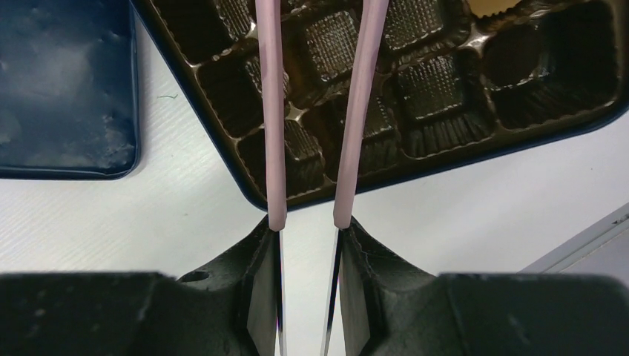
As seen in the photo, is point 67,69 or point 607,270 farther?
point 607,270

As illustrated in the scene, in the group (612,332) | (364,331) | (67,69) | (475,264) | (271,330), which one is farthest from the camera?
(475,264)

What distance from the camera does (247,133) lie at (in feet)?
0.598

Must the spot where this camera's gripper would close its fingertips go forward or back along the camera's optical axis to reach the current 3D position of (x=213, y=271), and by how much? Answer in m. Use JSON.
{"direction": "back", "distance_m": 0.073}

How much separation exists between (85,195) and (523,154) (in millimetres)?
423

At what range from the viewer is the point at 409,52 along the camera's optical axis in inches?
6.14

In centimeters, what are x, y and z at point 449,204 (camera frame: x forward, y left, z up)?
(33.3, -14.2, -2.6)

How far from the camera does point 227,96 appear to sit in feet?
0.581

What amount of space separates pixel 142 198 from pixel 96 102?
8.7 cm

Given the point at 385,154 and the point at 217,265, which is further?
the point at 385,154

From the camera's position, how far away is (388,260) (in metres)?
0.086

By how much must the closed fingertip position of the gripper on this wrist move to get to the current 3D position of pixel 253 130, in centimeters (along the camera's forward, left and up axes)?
(3.3, 3.2, 4.4)

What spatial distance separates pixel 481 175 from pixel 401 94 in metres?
0.213

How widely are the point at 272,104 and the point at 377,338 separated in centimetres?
7.1

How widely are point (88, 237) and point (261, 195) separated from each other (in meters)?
0.209

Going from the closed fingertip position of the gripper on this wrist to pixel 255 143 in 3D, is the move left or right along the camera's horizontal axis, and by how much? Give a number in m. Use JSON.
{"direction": "left", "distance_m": 0.031}

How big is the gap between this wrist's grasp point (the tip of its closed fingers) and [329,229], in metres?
0.176

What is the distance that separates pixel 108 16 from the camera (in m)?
0.244

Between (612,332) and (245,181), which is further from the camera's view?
(245,181)

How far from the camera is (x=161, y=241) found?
301 millimetres

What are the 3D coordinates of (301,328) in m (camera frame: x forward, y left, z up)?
(0.348, 0.012, -0.162)

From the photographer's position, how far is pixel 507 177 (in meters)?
0.334

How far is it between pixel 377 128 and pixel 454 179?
0.195 meters

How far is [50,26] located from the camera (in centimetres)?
24.1

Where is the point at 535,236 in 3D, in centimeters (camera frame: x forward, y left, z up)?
(35.9, -25.2, -6.5)

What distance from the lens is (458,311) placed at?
1.26 inches

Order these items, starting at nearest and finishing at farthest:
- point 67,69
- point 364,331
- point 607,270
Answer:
point 364,331 < point 67,69 < point 607,270
